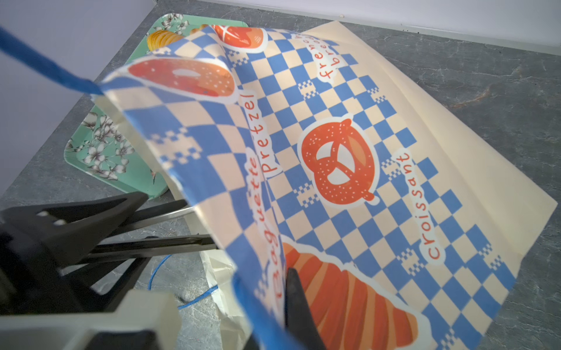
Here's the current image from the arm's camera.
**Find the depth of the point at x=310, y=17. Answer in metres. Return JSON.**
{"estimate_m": 0.478}

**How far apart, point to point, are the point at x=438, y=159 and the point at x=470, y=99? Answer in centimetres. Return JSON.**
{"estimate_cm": 24.9}

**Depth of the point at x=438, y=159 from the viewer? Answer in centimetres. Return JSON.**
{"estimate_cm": 19.5}

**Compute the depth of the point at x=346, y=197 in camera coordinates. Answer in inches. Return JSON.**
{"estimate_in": 6.3}

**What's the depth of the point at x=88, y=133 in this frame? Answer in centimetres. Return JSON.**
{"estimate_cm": 47.6}

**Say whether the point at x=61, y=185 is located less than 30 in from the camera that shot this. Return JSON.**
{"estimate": true}

